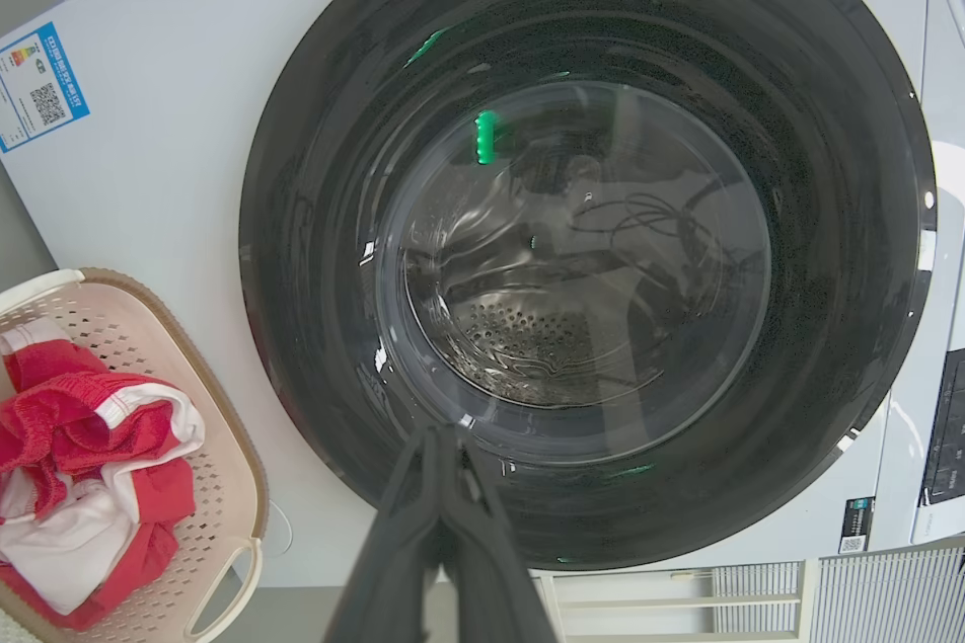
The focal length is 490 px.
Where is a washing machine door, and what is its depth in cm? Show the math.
Location: (818, 305)
Edge pixels: (242, 285), (924, 285)
Size in the image = 924 − 242 = 682 px
Real size ≈ 42.6 cm
Depth = focal length × real size / size in the image = 490 × 42.6 / 682 = 30.6 cm
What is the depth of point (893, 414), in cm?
35.1
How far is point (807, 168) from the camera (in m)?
0.273
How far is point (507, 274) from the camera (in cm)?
37.9
